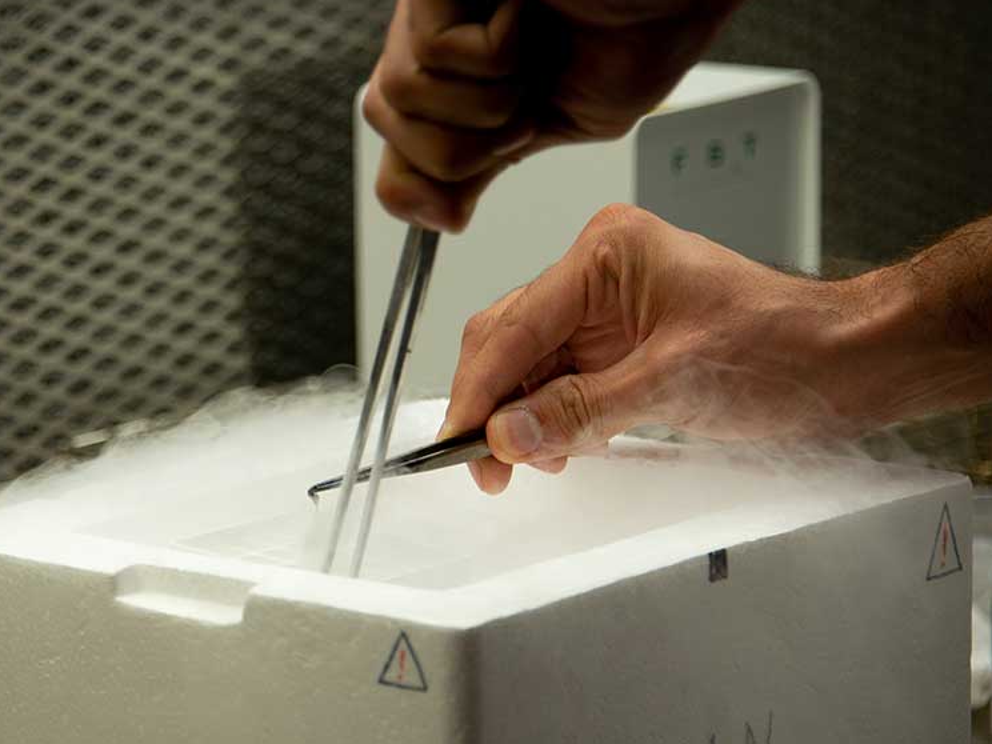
Q: Please determine how far apart the surface at <443, 60> and the metal tweezers at pixel <398, 306> are.
(A) 60 millimeters
(B) 122 millimeters
(C) 246 millimeters
(D) 30 millimeters
A: B
Q: What's the camera's distance to the metal tweezers at pixel <398, 306>?
(A) 1513 millimeters
(B) 933 millimeters
A: B
Q: Relative to the surface at <603, 94>, how far back does the surface at <650, 620> sit?
(A) 170 millimeters
(B) 244 millimeters
A: A
Q: For this photo, is the surface at <899, 384> or the surface at <443, 60> closer to the camera?
(A) the surface at <899, 384>
(B) the surface at <443, 60>
A: B
Q: How far would I have to move to get from the surface at <899, 384> to the surface at <650, 620> in a straight line?
(A) 271 millimeters
(B) 139 millimeters
A: A
